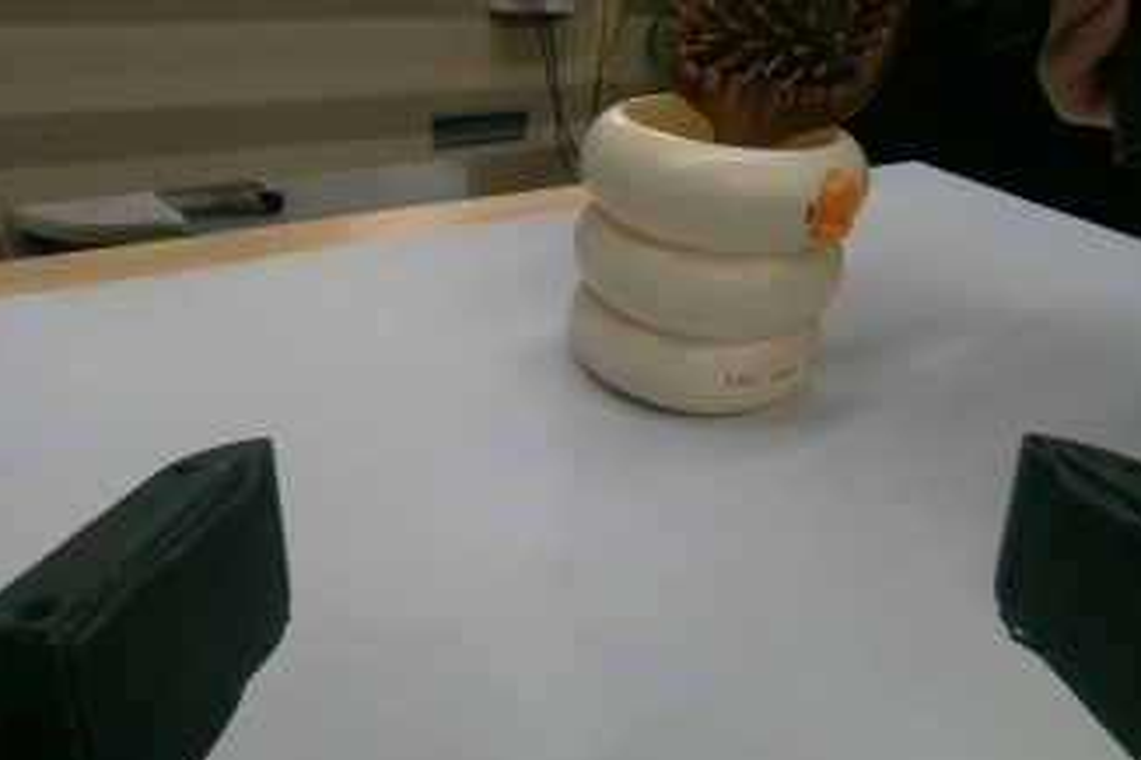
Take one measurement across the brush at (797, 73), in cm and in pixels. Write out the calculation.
Actual size ≈ 7.4 cm
Opposite edges: (673, 73), (883, 73)
Apparent size = 883 − 673 = 210 px
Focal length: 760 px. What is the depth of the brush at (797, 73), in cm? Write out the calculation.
Depth = focal length × actual size / apparent size = 760 × 7.4 / 210 = 26.8 cm
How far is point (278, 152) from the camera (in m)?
1.35
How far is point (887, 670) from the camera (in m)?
0.20
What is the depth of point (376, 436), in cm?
26.9
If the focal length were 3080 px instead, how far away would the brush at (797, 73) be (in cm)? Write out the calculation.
Depth = focal length × actual size / apparent size = 3080 × 7.4 / 210 = 108.5 cm
